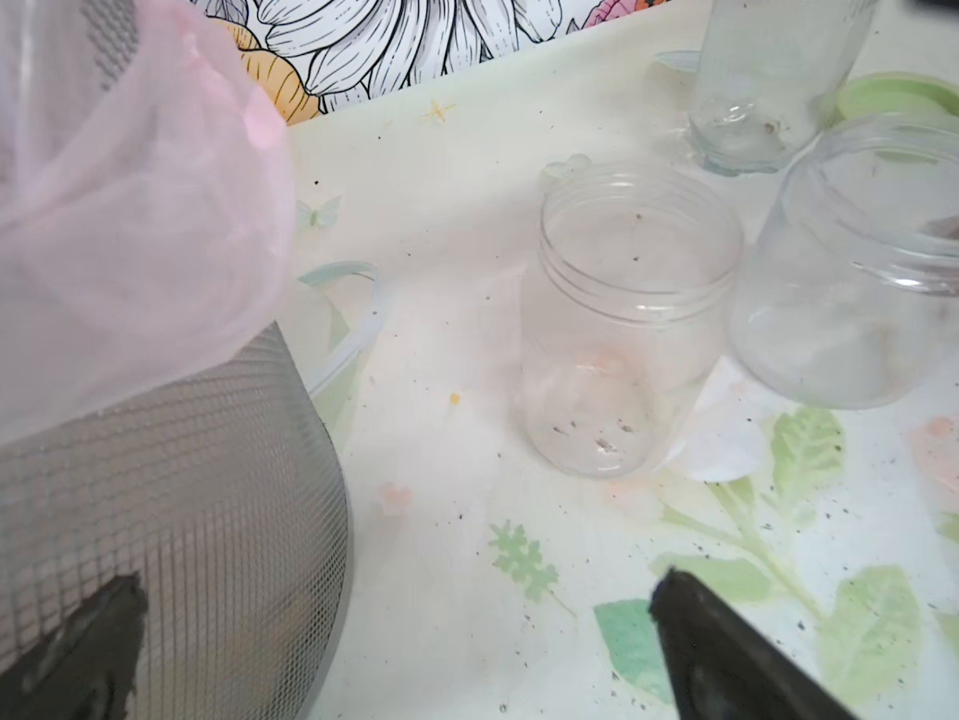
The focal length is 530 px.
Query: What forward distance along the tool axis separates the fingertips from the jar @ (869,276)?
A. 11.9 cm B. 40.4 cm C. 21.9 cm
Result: A
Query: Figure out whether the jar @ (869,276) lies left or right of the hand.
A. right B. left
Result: A
